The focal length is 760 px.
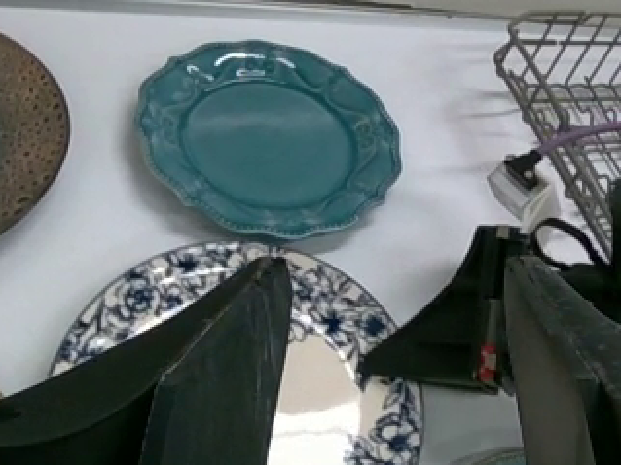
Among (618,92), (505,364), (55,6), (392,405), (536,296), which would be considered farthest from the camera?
(618,92)

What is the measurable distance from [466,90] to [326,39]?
0.459 feet

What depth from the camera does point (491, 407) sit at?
509mm

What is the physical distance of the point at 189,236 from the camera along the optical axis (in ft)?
1.790

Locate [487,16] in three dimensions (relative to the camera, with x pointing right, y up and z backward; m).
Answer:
(0.192, 0.235, -0.800)

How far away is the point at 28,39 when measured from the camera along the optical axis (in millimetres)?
629

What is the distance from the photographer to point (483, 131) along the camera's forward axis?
67.6cm

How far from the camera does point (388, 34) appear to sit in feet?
2.400

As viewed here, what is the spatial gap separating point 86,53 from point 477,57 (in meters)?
0.361

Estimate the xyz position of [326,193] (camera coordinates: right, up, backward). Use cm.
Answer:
(1.3, 3.0, -58.3)

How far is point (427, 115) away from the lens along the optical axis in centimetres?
67.1

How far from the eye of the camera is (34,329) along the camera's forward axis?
19.06 inches

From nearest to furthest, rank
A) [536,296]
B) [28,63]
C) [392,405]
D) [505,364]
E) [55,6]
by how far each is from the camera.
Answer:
1. [536,296]
2. [505,364]
3. [392,405]
4. [28,63]
5. [55,6]

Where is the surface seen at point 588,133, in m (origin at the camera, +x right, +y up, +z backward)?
(0.255, 0.091, -0.667)

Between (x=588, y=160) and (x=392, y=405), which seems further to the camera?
(x=588, y=160)

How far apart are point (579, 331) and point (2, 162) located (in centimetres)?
50.7

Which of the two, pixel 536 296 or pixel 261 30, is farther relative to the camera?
pixel 261 30

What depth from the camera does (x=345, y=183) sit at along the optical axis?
58.8 centimetres

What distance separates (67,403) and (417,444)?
0.410 metres

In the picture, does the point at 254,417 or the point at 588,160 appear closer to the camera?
the point at 254,417

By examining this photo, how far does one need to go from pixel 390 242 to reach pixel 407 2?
1.082 feet

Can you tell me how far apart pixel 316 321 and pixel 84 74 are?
27.7 cm

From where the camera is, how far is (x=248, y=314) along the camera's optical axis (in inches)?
4.75
